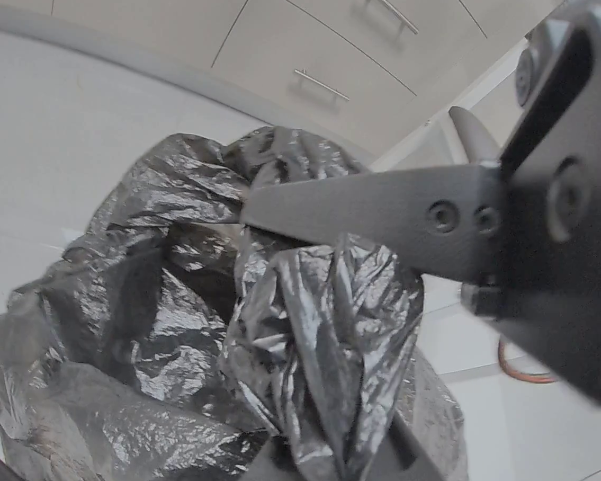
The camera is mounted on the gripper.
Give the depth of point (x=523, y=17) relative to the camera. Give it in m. 0.361 meters
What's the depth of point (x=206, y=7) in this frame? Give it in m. 0.400 meters
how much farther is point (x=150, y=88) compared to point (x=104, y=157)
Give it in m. 0.112 meters
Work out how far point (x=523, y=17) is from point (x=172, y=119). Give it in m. 0.827 meters
